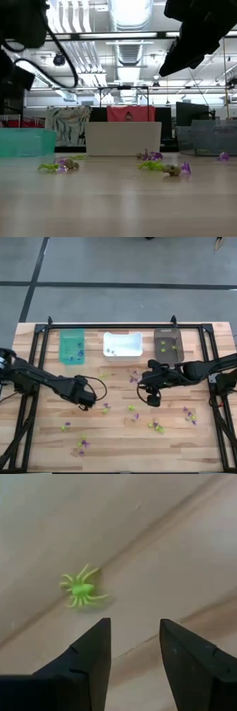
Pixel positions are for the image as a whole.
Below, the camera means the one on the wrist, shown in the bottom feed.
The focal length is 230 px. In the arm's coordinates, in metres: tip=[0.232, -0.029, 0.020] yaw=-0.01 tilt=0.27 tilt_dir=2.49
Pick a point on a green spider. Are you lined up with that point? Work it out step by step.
Green spider: at (82, 590)
Going straight down, the gripper lands at: (143, 608)
Gap right in the picture ≈ -0.040 m
Gap up in the picture ≈ 0.011 m
Picture right, in the arm's axes = (cos(yaw), sin(yaw)) = (cos(-0.01), sin(-0.01)) = (1.000, -0.010)
Picture up, in the arm's axes = (-sin(yaw), cos(yaw)) = (0.010, 1.000)
Move = gap right × picture right + gap up × picture up = -0.040 × (1.000, -0.010) + 0.011 × (0.010, 1.000) = (-0.040, 0.011) m
Goal = tip + move = (0.232, -0.029) + (-0.040, 0.011) = (0.192, -0.018) m
Distance to move = √((-0.040)² + 0.011²) = 0.041 m
Lined up (within 0.02 m)? 0.041 ≥ 0.02, so no
